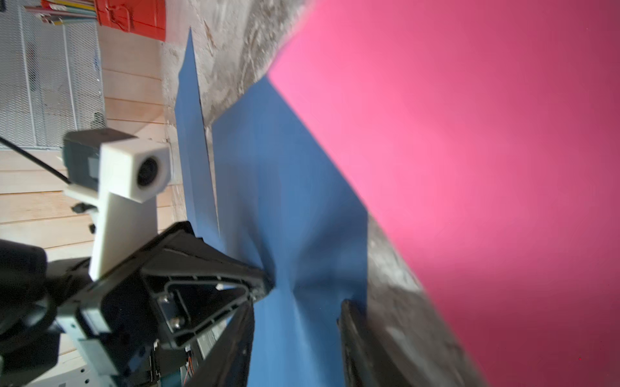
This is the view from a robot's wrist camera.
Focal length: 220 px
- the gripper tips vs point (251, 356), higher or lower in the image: higher
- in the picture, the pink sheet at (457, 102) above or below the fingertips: above
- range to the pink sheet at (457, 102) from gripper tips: 9.2 centimetres
